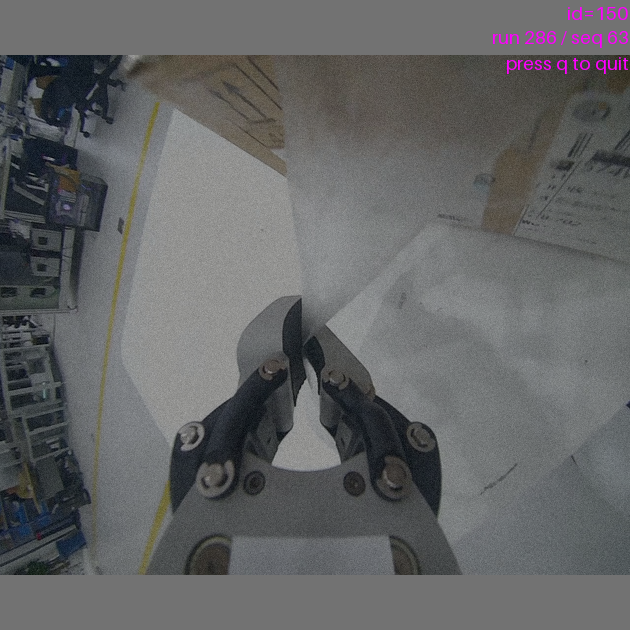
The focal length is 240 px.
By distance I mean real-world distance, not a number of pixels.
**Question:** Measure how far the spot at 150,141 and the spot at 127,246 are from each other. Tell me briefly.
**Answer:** Roughly 0.81 meters.

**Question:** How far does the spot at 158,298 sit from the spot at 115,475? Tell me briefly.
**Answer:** Somewhere around 3.09 meters.

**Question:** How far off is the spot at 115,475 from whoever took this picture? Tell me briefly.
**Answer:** Estimated at 2.30 meters.

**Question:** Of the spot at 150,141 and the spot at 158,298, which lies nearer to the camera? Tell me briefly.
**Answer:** The spot at 158,298.

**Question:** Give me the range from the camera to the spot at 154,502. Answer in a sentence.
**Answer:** Its depth is about 1.79 meters.

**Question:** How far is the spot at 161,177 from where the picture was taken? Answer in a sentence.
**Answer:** The depth is 0.37 meters.

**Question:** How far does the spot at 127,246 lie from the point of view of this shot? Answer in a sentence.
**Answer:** Its depth is about 1.86 meters.

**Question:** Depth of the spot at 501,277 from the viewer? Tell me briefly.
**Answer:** Maybe 0.15 meters.

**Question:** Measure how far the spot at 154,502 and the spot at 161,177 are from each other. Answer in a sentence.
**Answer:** It comes to 2.46 meters.

